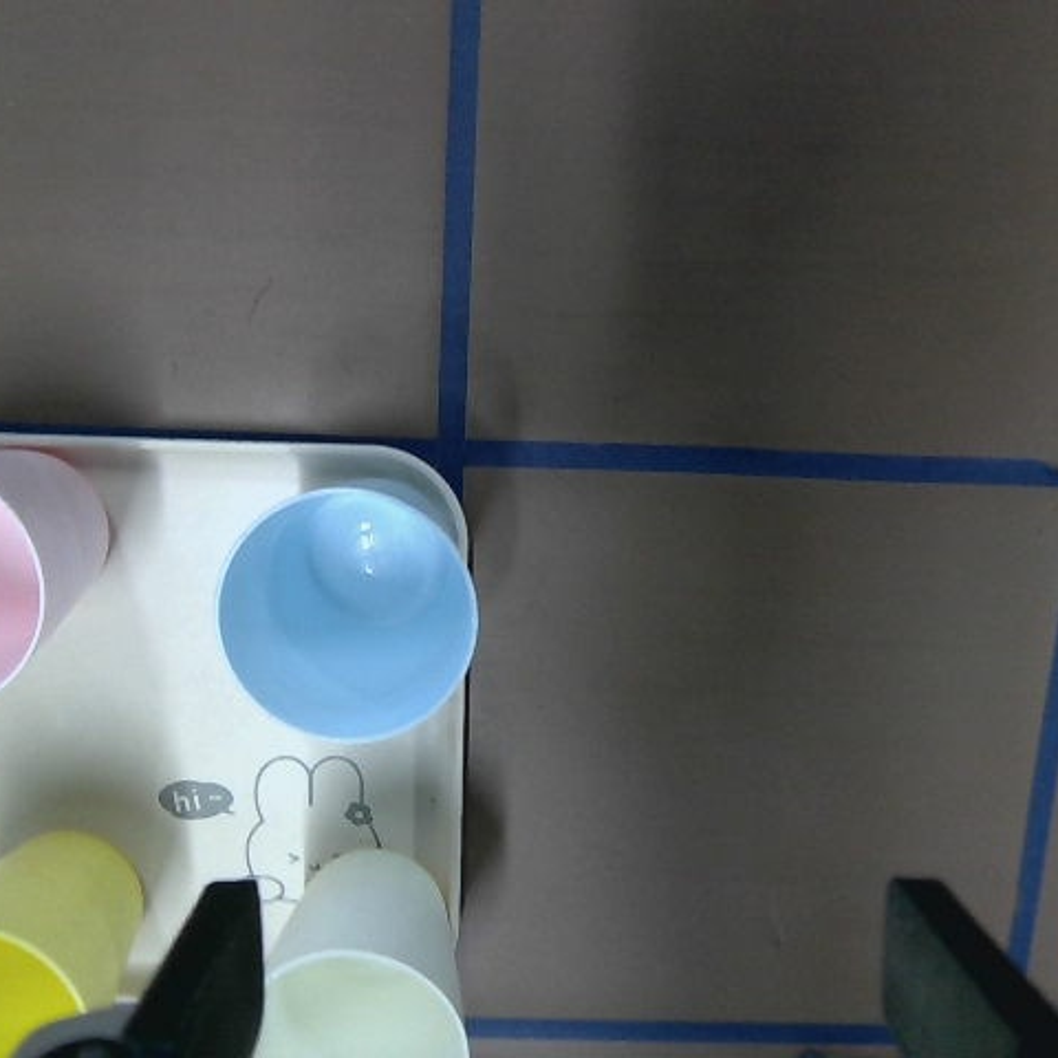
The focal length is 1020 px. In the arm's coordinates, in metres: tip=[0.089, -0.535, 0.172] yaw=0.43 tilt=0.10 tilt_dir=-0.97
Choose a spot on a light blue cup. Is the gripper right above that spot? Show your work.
Light blue cup: pixel (349, 607)
Where the gripper would land: (530, 588)
Error right in the picture ≈ -0.063 m
Error up in the picture ≈ -0.007 m
Picture right, in the arm's axes = (cos(yaw), sin(yaw)) = (cos(0.43), sin(0.43)) = (0.909, 0.417)
Picture up, in the arm's axes = (-sin(yaw), cos(yaw)) = (-0.417, 0.909)
Move = error right * picture right + error up * picture up = -0.063 * (0.909, 0.417) + (-0.007) * (-0.417, 0.909) = (-0.054, -0.033) m
Target = tip + move = (0.089, -0.535) + (-0.054, -0.033) = (0.035, -0.568) m
Length of the move = sqrt((-0.054)^2 + (-0.033)^2) = 0.063 m
Lined up (within 0.02 m)? 0.063 >= 0.02, so no
